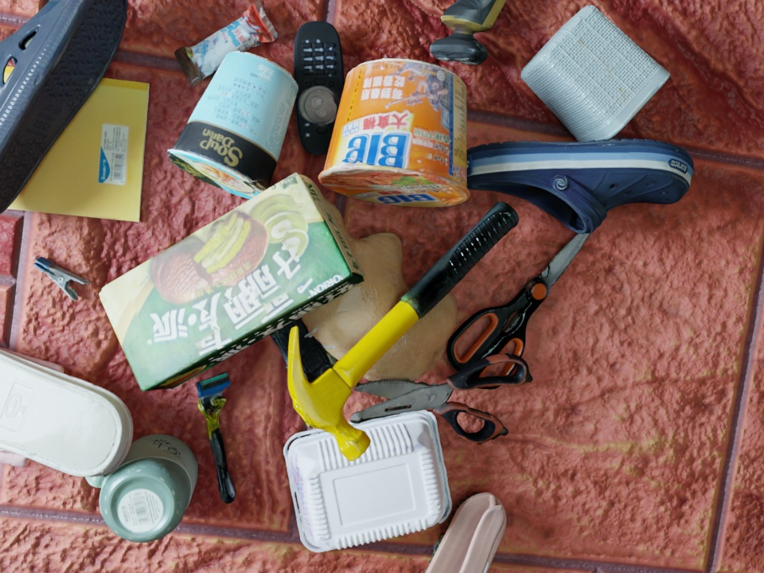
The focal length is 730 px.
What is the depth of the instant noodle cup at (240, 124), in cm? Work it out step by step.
Edges: (280, 66), (208, 183)
True span across the view ≈ 13.6 cm
Apparent span = √((280 - 208)² + (183 - 66)²) = 137 px
Depth = focal length × true span / apparent span = 730 × 13.6 / 137 = 72.5 cm
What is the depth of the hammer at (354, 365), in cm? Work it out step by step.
Edges: (508, 204), (342, 455)
True span across the view ≈ 29.4 cm
Apparent span = √((508 - 342)² + (455 - 204)²) = 301 px
Depth = focal length × true span / apparent span = 730 × 29.4 / 301 = 71.3 cm
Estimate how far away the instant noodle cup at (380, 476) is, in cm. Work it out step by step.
Edges: (291, 495), (445, 466)
True span across the view ≈ 16.9 cm
Apparent span = √((445 - 291)² + (495 - 466)²) = 157 px
Depth = focal length × true span / apparent span = 730 × 16.9 / 157 = 78.6 cm
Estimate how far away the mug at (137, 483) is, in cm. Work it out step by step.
Edges: (105, 522), (194, 455)
True span across the view ≈ 11.2 cm
Apparent span = √((194 - 105)² + (522 - 455)²) = 111 px
Depth = focal length × true span / apparent span = 730 × 11.2 / 111 = 73.7 cm
